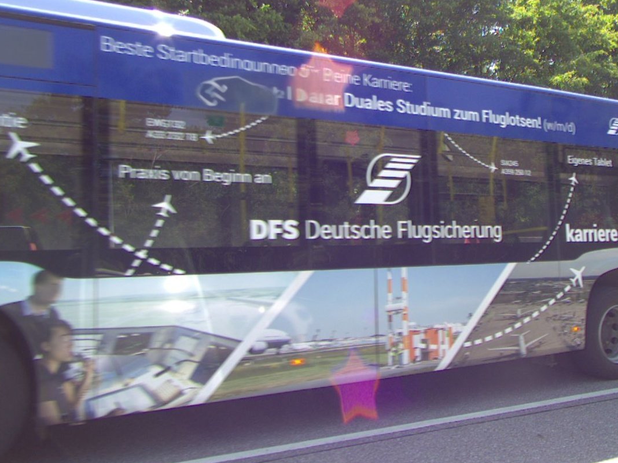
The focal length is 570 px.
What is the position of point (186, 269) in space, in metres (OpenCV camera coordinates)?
(-0.83, 0.25, 4.01)

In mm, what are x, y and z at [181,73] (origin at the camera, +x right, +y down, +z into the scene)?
(-883, -1070, 4077)

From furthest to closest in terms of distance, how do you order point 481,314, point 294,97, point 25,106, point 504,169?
point 504,169
point 25,106
point 481,314
point 294,97

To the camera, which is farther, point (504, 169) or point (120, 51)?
point (504, 169)

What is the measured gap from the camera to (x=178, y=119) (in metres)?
5.92

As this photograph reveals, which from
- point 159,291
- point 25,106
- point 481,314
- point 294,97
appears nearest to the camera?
point 159,291

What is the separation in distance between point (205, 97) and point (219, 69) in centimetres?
23

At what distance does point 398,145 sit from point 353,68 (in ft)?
8.07

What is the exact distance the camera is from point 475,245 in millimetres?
5015

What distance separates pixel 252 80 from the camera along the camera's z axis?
169 inches

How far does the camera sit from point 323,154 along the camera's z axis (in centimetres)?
693

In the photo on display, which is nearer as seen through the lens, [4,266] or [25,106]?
[4,266]

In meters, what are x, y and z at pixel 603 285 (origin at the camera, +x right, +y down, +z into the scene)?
(3.06, 0.54, 5.67)

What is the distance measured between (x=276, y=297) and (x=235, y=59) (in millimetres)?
1720

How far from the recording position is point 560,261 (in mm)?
5481

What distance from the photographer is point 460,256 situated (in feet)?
16.2

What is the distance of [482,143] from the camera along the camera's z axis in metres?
5.04

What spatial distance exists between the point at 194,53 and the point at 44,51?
951 millimetres

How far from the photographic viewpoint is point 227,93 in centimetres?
418

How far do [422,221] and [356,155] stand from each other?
7.98 ft

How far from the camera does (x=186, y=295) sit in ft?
13.2

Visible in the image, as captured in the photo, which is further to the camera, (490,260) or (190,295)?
(490,260)

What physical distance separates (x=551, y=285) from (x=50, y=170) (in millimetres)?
4419
